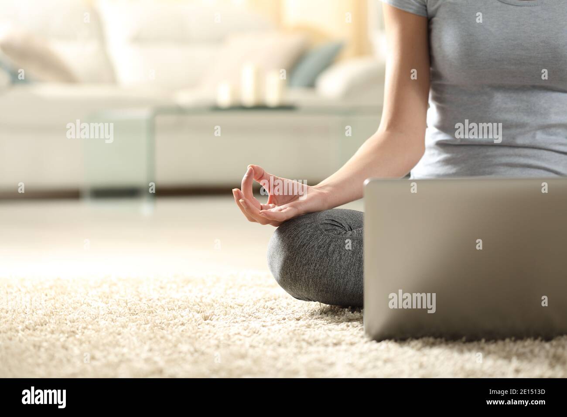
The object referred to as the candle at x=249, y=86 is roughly 0.17 m long.
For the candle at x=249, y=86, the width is 0.07 m.
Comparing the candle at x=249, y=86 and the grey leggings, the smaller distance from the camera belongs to the grey leggings.
